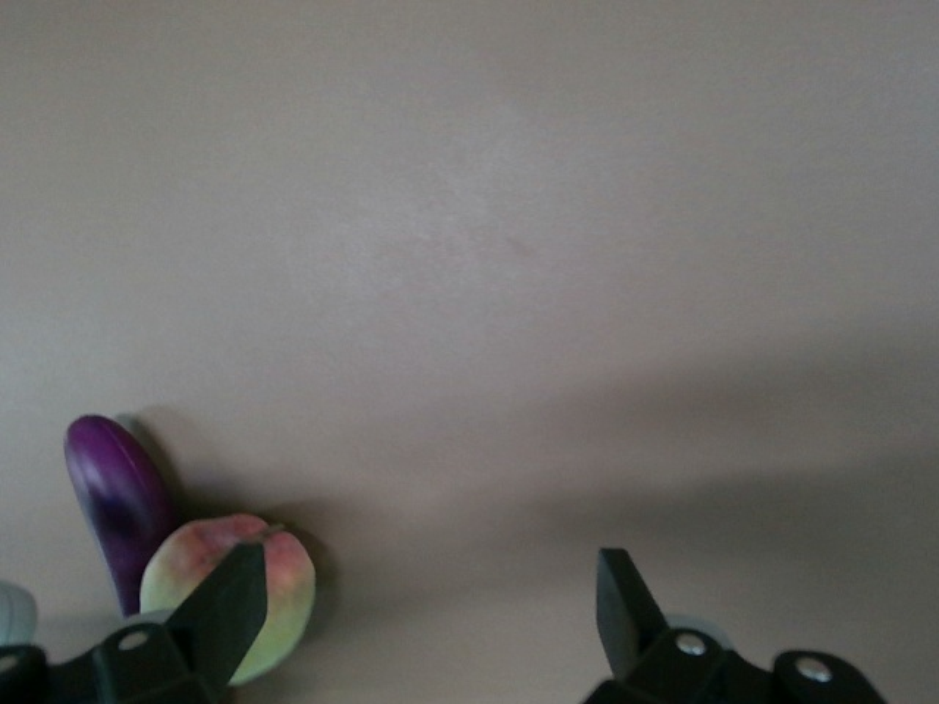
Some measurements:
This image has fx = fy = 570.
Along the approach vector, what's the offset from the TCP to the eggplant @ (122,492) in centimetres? 14.1
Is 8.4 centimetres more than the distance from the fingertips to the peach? no
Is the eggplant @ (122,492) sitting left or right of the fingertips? left
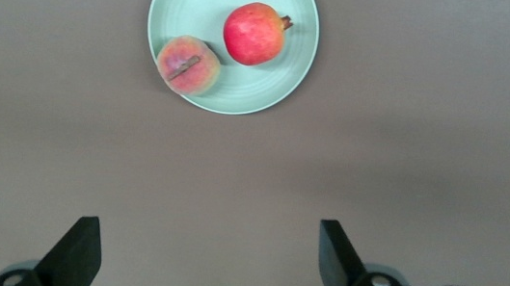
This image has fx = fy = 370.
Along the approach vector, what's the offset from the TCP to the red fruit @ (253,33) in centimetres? 28.4
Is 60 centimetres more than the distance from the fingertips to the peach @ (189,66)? yes
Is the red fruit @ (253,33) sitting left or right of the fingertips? right
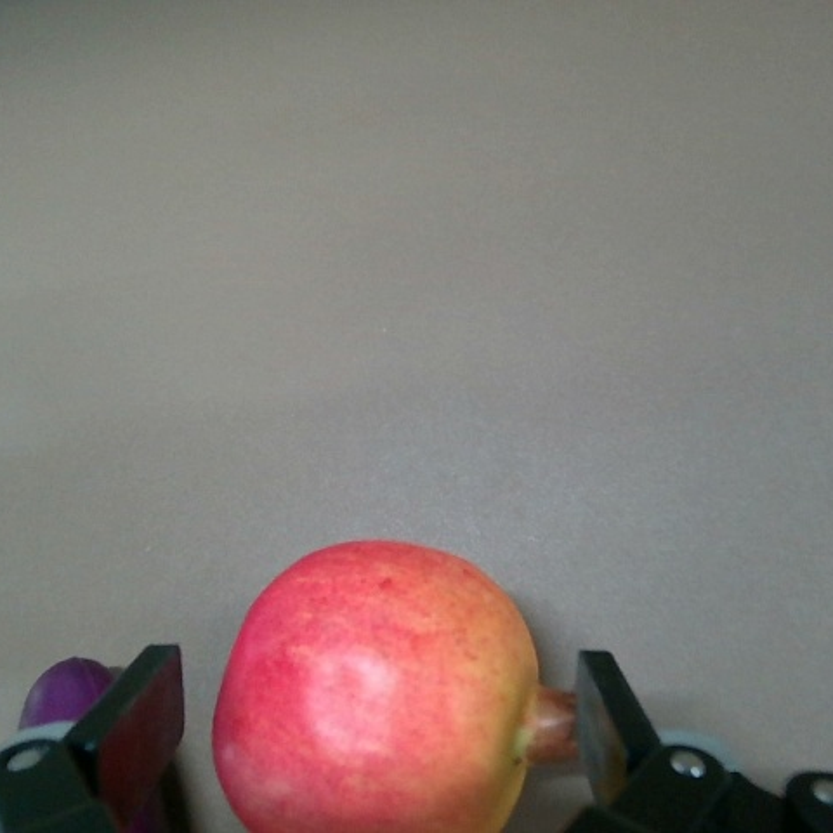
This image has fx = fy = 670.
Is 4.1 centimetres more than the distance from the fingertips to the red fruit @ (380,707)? yes
